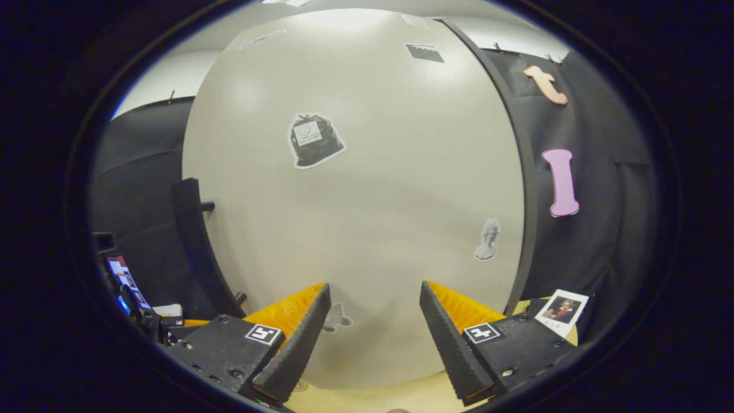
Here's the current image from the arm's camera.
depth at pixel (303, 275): 17.1cm.
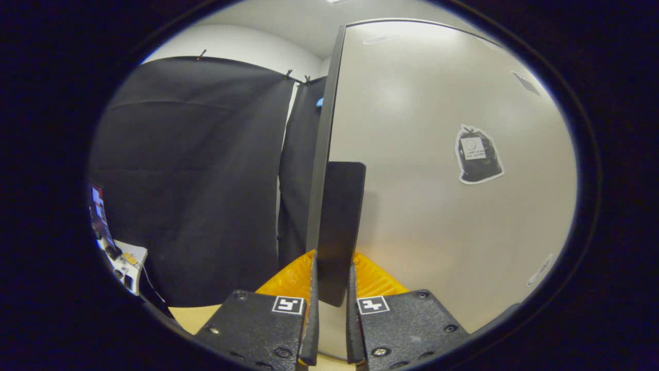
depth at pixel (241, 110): 73.0cm.
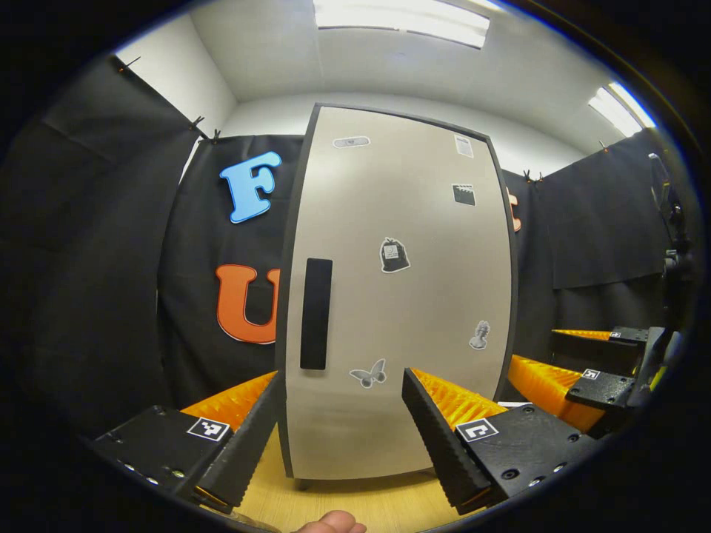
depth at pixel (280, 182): 85.7cm.
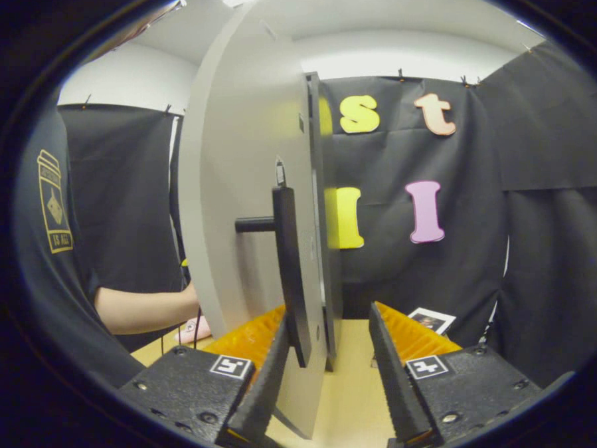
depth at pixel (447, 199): 73.0cm.
